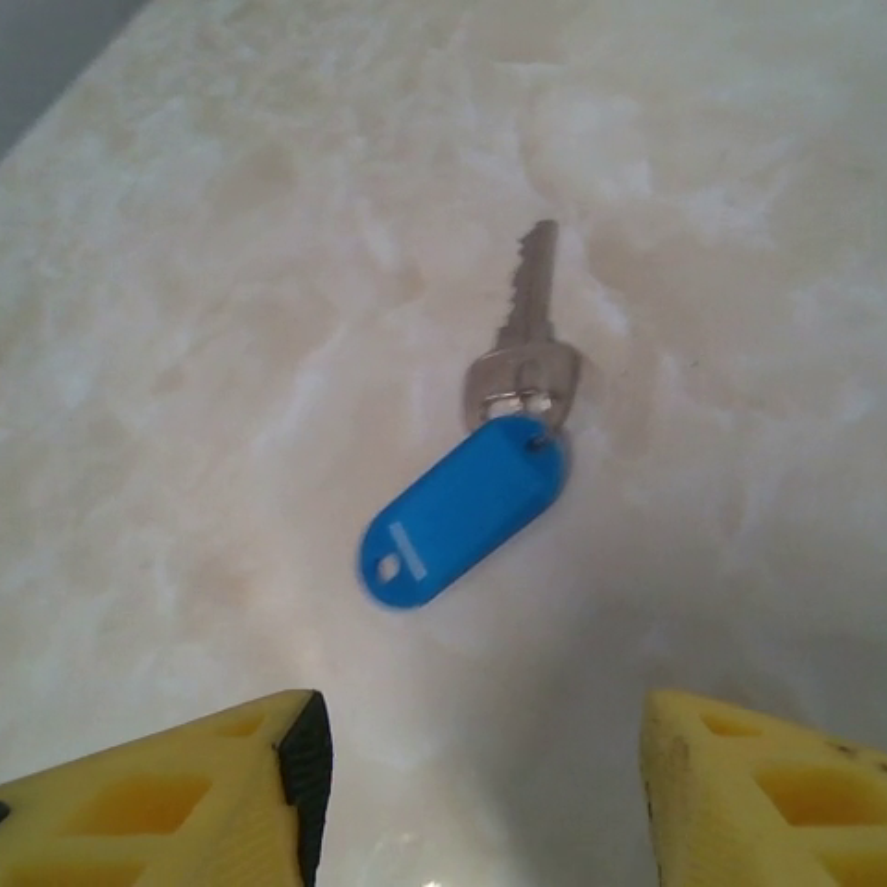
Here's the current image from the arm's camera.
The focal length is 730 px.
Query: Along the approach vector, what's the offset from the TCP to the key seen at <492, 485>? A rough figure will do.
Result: Roughly 2 in
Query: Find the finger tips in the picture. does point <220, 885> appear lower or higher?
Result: Lower
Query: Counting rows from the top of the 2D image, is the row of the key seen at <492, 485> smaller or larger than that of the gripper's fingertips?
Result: Smaller
